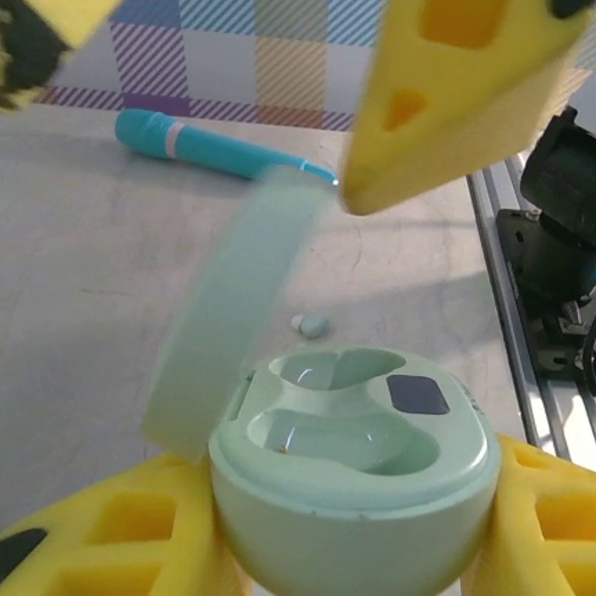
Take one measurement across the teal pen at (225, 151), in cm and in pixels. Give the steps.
True span ≈ 3.6 cm
Endpoints: (221, 172), (229, 137)
Span in pixels = √((229 - 221)² + (172 - 137)²) = 36 px
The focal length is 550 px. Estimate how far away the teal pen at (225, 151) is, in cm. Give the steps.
Distance = focal length × true span / span in pixels = 550 × 3.6 / 36 = 55.0 cm
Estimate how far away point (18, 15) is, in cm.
9.5
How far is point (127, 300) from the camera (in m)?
0.419
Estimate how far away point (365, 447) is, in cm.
7.0
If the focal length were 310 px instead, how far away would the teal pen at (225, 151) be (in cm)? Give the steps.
Distance = focal length × true span / span in pixels = 310 × 3.6 / 36 = 31.0 cm
